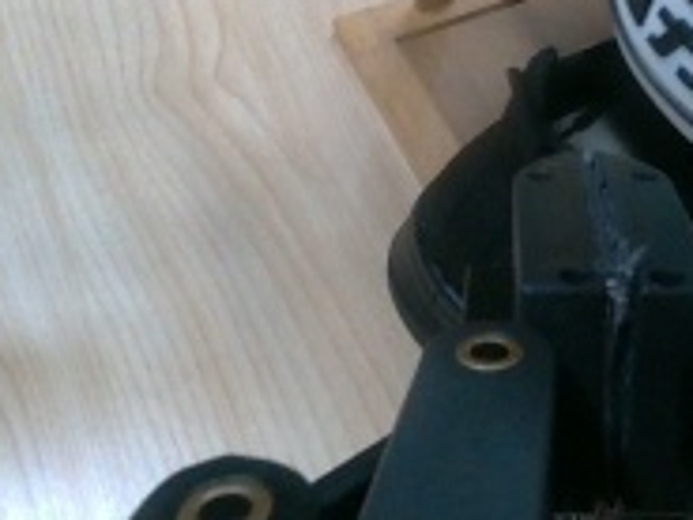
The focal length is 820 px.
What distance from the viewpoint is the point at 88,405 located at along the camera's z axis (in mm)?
299

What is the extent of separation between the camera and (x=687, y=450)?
0.079 m

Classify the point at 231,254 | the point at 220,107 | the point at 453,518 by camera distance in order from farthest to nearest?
the point at 220,107
the point at 231,254
the point at 453,518

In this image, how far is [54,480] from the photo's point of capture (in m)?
0.288

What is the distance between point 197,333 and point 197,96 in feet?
0.346

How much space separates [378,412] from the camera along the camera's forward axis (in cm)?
29.0

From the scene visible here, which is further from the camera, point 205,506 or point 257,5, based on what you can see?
point 257,5

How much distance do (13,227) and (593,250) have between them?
28.5 cm

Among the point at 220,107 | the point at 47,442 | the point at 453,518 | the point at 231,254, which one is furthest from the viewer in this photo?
the point at 220,107

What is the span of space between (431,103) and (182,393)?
14.6cm

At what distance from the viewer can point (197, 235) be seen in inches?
12.80

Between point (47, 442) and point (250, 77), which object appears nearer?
point (47, 442)

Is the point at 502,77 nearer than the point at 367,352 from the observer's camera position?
No

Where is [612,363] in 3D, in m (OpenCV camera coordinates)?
(0.027, 0.011, 0.081)

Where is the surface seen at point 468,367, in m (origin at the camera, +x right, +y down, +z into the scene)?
(0.011, 0.010, 0.073)

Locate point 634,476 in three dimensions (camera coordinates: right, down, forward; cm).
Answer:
(2.9, 2.2, 8.1)

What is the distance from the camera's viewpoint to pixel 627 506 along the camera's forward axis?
0.082 metres

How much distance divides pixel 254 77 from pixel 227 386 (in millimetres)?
135

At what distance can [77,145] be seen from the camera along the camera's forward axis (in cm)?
34.6

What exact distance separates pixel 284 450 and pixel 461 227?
0.333 ft

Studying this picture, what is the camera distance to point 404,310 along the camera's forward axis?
0.892 ft

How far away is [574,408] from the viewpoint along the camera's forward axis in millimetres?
82

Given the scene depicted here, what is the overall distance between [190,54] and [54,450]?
0.550 feet
